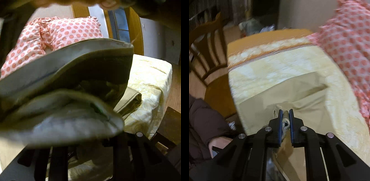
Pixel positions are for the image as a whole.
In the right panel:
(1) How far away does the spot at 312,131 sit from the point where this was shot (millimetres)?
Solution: 74 mm
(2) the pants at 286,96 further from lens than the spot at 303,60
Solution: no
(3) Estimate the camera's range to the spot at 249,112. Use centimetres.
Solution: 20.9 cm
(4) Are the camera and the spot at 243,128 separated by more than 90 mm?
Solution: yes
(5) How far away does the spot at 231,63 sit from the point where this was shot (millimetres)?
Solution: 282 mm
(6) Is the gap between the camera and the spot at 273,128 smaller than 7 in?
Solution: yes
